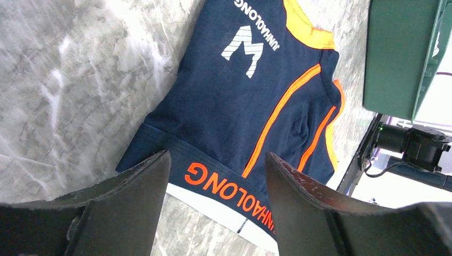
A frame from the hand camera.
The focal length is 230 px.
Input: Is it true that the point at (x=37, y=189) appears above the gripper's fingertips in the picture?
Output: No.
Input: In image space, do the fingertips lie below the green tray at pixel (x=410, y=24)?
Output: Yes.
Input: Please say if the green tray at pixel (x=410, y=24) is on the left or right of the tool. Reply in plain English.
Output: Hmm, right.
